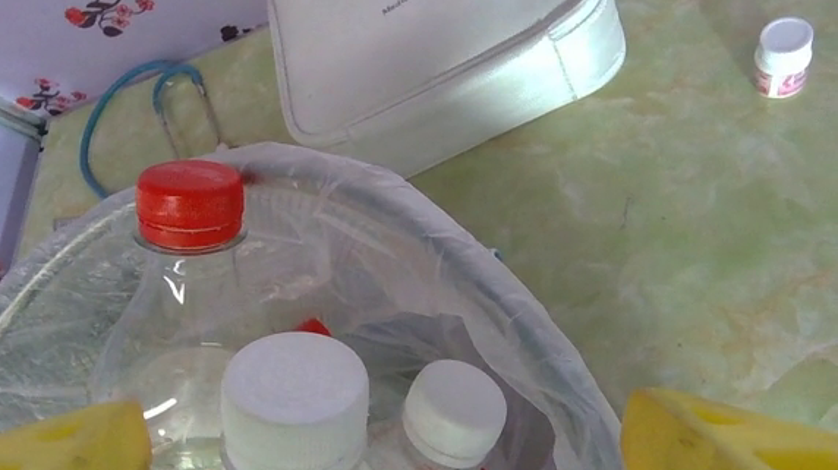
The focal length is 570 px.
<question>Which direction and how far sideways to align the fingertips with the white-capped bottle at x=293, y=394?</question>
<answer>1.9 centimeters left.</answer>
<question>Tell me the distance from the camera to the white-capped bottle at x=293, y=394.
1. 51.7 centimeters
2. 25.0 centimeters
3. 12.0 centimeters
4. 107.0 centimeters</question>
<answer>3. 12.0 centimeters</answer>
